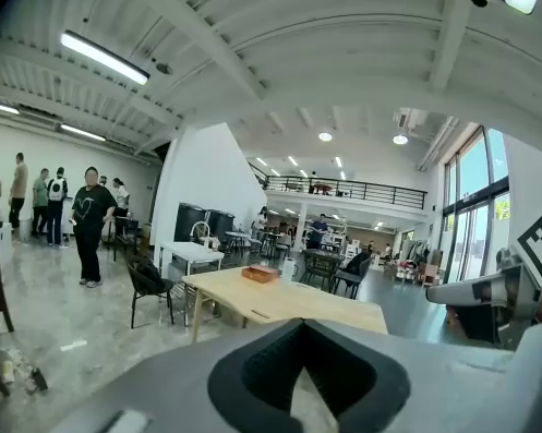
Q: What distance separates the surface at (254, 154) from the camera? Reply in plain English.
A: Somewhere near 9.44m.
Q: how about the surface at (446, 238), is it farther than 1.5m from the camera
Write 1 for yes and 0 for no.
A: 1
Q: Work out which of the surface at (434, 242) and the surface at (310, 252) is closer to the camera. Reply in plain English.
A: That's the surface at (310, 252).
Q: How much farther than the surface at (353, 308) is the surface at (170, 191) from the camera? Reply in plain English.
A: Roughly 1.61m farther from the camera.
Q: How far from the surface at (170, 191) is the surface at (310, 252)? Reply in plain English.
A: 2.41m
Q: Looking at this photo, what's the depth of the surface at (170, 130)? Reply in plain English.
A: 2.91m or so.
